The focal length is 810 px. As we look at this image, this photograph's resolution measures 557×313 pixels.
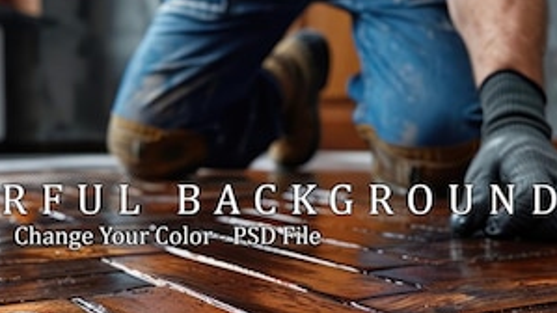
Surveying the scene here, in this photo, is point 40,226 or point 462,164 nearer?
point 40,226

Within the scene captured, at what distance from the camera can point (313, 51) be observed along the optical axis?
1944 millimetres

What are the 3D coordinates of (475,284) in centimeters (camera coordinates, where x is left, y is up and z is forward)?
(-14, -9, 60)

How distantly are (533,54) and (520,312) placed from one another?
1.80ft

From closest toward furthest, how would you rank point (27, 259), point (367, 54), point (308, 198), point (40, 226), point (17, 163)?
1. point (27, 259)
2. point (40, 226)
3. point (308, 198)
4. point (367, 54)
5. point (17, 163)

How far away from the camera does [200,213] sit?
1.02 metres

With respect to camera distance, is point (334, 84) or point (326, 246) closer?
point (326, 246)

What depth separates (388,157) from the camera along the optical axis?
4.75 feet

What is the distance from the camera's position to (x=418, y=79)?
4.54ft

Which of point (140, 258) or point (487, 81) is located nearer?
point (140, 258)

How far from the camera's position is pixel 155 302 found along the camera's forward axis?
0.50m

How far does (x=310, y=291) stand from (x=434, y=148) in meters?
0.86

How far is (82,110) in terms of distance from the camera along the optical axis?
3.84m

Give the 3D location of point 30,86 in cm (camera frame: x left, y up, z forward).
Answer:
(112, 32, 358)

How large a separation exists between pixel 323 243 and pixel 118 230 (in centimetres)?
22

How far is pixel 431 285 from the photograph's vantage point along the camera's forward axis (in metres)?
0.58

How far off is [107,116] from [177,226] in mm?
3145

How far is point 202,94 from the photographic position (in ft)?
5.03

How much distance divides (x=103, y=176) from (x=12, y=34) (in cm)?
206

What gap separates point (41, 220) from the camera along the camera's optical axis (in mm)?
922

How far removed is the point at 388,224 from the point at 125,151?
0.74m

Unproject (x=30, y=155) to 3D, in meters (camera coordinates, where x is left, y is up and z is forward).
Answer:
(1.07, 0.01, 3.41)

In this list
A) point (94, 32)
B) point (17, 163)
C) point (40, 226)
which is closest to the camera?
point (40, 226)
